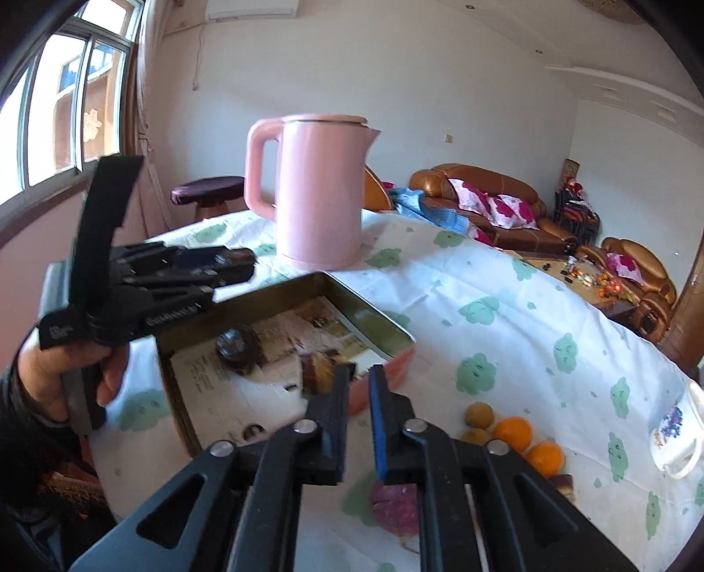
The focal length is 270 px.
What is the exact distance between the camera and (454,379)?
0.249m

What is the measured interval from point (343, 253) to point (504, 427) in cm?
31.4

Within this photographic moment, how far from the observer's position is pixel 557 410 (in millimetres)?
213

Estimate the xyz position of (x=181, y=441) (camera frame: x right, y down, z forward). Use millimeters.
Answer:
(-106, 84, 124)

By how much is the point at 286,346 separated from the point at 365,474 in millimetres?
148

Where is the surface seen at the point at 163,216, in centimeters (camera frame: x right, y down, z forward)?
(-161.4, -72.7, 176.0)

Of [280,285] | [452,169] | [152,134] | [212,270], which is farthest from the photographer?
[452,169]

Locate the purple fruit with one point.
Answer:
(394, 506)

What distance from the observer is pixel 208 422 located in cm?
18.0

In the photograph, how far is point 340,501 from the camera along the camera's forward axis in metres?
0.147

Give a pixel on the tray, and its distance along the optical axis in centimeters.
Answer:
(373, 319), 26.4 centimeters

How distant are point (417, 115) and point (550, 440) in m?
2.824

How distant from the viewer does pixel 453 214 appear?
1.483 metres

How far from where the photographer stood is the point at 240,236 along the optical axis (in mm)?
450

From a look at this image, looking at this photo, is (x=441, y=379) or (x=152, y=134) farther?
(x=152, y=134)

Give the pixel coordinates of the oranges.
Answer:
[512,433]

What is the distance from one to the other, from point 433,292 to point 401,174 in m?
2.500

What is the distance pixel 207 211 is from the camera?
168.4 centimetres

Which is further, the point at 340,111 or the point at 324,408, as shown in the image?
the point at 340,111

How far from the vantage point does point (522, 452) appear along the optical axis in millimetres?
167
